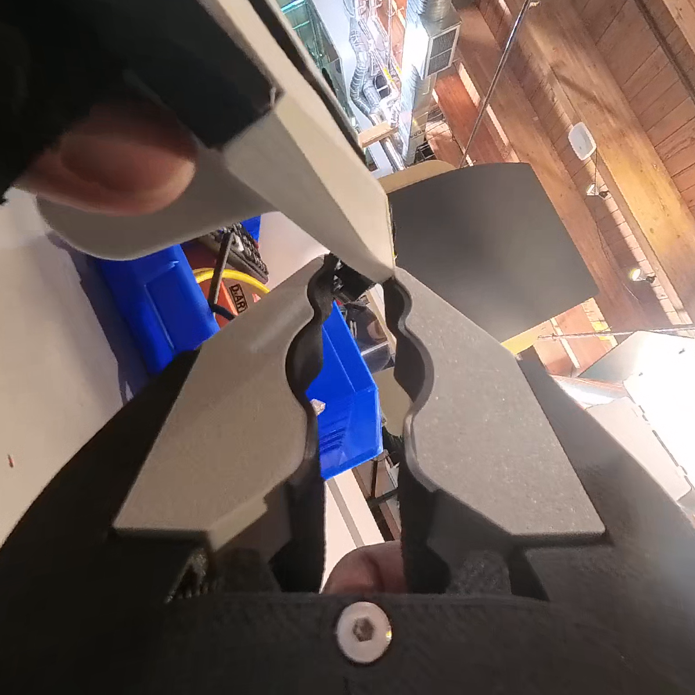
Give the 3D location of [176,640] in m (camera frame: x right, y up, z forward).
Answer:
(-0.018, -0.030, 0.053)

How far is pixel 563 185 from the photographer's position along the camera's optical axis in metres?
4.49

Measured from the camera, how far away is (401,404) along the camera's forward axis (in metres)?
1.97

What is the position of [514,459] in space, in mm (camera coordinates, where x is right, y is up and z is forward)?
(27, -17, 75)

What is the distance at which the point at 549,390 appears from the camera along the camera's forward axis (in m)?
0.09

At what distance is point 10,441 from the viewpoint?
0.17 meters

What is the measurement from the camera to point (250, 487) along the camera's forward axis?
7.1cm

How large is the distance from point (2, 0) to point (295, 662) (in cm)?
8.1

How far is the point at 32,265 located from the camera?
22.0cm

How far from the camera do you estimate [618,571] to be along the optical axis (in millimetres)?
62

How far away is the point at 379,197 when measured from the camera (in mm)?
105

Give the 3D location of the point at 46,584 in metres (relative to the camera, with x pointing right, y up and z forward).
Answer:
(-0.036, -0.028, 0.061)

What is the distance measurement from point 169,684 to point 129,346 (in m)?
0.25

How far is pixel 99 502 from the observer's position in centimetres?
7.0
